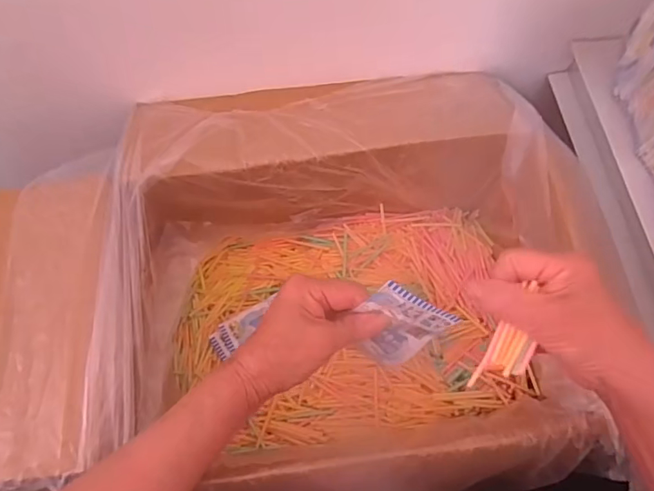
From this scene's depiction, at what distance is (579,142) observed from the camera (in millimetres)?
533

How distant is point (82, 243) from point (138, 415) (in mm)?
147

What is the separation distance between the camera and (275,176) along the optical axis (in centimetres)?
43.5

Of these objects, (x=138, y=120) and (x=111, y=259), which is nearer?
(x=111, y=259)

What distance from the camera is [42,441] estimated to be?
0.330m

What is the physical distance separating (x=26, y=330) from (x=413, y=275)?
397mm

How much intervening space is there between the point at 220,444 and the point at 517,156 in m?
0.357

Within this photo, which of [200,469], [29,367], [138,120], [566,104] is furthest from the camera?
[566,104]

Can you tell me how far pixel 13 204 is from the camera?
39.4cm

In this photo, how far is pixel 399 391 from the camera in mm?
510

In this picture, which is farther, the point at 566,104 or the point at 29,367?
the point at 566,104

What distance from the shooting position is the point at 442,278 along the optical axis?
56.4 cm

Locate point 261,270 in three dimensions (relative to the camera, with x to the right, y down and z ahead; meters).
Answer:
(-0.081, 0.031, 0.573)

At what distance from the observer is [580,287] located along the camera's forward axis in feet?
0.983

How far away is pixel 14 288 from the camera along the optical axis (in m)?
0.374

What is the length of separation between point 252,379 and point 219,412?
3.1cm

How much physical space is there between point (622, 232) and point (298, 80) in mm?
442

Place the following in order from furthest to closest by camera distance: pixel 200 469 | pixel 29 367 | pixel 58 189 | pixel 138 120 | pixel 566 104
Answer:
pixel 566 104 > pixel 138 120 > pixel 58 189 > pixel 29 367 > pixel 200 469

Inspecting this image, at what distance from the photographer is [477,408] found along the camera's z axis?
484 mm

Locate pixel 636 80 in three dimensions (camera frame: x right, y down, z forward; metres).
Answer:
(0.290, -0.154, 0.452)

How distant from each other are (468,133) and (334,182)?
136 millimetres

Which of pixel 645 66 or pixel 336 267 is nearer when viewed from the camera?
pixel 645 66

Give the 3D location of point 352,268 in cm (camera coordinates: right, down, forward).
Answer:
(3.1, 2.8, 57.2)
